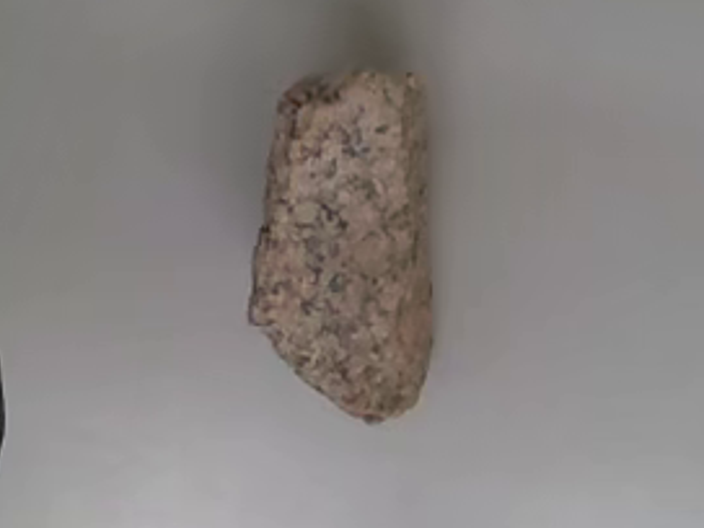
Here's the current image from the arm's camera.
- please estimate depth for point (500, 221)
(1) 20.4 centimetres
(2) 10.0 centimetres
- 1
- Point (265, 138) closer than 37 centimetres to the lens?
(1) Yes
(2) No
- 1
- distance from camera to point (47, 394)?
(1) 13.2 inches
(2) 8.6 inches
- 2
